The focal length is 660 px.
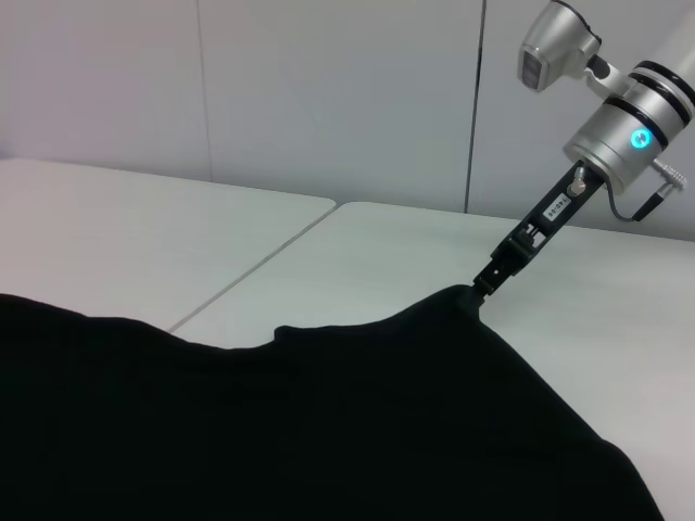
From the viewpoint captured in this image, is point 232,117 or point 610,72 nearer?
point 610,72

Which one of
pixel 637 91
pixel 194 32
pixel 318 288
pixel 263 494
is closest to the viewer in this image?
pixel 263 494

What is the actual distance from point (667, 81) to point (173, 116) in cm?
65.8

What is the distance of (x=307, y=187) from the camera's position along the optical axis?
0.905 meters

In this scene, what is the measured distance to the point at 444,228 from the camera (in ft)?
2.555

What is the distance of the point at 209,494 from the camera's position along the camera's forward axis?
371mm

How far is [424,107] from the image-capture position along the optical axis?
0.808m

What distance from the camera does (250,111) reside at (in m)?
0.890

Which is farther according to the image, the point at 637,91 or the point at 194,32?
the point at 194,32

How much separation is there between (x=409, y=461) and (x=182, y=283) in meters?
0.326

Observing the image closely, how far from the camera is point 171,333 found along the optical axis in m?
0.533

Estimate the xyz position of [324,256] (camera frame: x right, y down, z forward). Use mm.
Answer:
(-17, -7, 698)

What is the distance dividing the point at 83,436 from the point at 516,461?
265mm

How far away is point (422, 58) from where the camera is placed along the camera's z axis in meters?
0.786

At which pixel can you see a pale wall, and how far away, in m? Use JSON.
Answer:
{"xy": [327, 88], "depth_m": 0.841}

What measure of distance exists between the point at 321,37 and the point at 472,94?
7.81 inches

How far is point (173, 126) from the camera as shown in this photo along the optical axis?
0.940 meters

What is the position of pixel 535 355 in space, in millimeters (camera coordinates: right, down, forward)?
(151, 71, 514)
